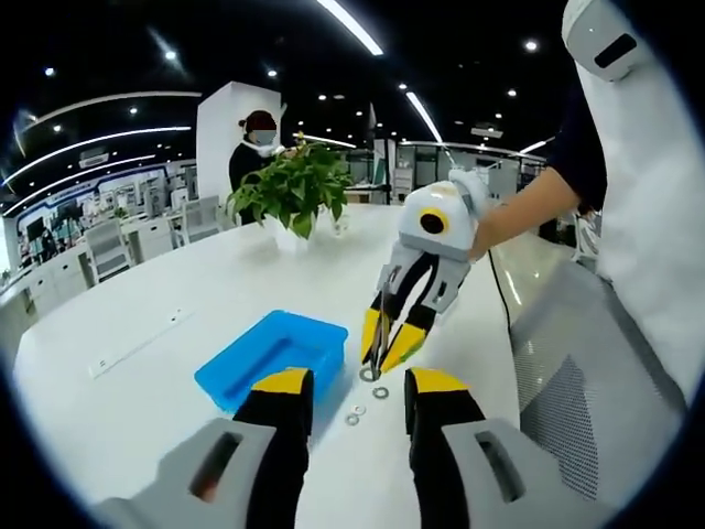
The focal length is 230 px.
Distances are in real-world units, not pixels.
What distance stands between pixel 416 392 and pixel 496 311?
40.3 cm

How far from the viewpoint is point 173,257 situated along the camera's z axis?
0.712m

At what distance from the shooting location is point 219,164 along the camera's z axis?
2.613 metres

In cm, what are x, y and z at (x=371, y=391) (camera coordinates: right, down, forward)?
(1.8, 15.3, 25.0)

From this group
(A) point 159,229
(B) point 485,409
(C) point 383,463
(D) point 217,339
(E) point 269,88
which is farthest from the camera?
(E) point 269,88

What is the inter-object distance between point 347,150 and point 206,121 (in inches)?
133.93

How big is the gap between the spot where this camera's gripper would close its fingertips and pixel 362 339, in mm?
77

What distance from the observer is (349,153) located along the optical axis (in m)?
5.178

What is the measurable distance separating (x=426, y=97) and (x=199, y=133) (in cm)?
405.3

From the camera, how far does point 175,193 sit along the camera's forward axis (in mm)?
2487

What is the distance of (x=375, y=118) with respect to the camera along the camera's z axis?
1697 mm

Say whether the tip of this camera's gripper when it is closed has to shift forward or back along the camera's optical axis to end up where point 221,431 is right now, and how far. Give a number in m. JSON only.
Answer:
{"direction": "back", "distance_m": 0.064}

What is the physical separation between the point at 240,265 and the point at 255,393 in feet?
2.072

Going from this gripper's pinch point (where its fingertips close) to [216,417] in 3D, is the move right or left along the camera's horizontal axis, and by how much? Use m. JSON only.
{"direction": "left", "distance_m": 0.167}

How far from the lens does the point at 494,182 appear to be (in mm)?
4697

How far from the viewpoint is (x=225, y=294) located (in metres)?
0.464

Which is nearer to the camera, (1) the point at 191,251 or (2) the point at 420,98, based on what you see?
(1) the point at 191,251

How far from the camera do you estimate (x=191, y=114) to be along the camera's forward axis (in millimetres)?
2888

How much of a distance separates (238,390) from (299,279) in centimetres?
33.4

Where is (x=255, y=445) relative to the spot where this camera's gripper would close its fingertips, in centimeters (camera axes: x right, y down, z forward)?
(-3.5, -0.3, -6.6)

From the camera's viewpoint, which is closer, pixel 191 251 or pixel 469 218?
pixel 469 218

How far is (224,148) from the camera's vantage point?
8.230 feet

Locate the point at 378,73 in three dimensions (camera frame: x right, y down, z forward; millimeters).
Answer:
(341, -3052, 2760)

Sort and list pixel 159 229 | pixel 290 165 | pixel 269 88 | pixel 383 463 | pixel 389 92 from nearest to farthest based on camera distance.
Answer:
pixel 383 463 → pixel 290 165 → pixel 159 229 → pixel 269 88 → pixel 389 92

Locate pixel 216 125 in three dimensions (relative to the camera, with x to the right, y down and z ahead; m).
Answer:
(-2.024, -2.012, 2.441)

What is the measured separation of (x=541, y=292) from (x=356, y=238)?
67.4 centimetres

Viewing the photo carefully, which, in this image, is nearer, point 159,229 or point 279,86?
point 159,229
